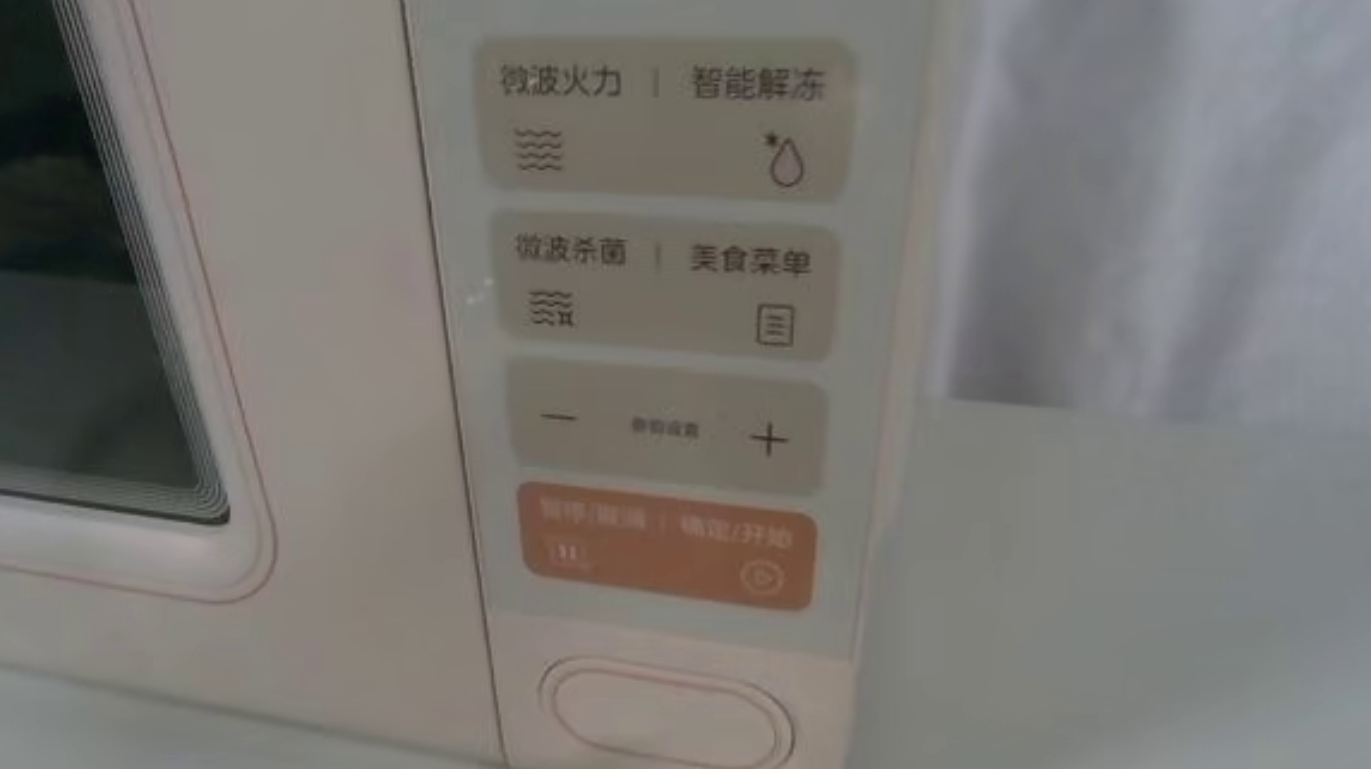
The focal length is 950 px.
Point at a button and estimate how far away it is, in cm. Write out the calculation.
Location: (650, 712)
Opposite edges: (543, 694), (789, 737)
Size in the image = sqrt((789 - 543)^2 + (737 - 694)^2) = 250 px
Physical size: about 5.6 cm
Distance from the camera = focal length * physical size / size in the image = 950 * 5.6 / 250 = 21.3 cm
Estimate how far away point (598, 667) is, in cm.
20.7
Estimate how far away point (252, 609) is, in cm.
22.9
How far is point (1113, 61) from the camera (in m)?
0.408
